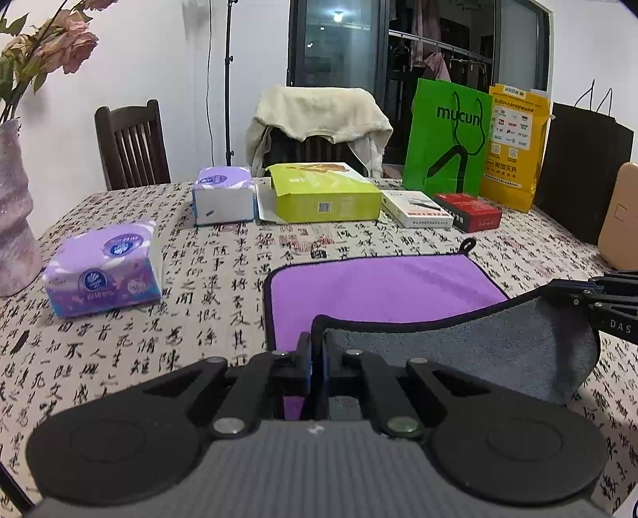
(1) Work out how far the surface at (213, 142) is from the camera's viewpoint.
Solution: ~1.6m
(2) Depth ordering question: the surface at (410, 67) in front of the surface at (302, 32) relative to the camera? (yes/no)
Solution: no
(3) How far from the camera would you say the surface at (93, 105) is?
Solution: ~0.6m
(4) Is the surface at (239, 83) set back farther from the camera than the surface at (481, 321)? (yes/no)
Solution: yes
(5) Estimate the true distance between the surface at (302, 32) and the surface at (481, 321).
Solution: ~2.0m
